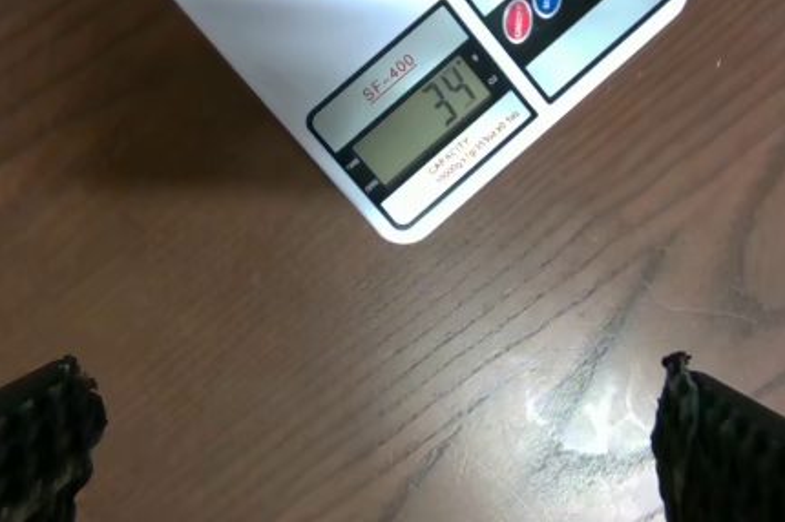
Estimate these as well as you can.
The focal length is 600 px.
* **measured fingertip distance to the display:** 13.8 cm
